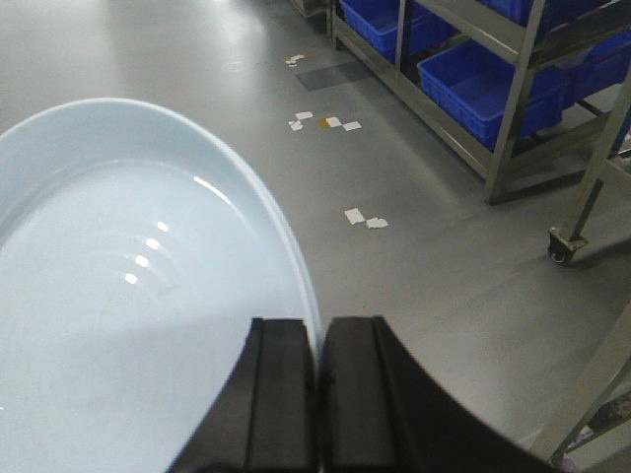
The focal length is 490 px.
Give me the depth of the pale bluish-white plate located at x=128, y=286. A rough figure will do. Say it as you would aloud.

Seven inches.

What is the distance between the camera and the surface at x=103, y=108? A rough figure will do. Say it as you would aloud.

Seven inches.

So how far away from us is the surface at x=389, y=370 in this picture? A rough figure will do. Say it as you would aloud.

Four inches.

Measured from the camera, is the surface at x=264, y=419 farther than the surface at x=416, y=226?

No.

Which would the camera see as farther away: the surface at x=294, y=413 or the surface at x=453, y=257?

The surface at x=453, y=257.

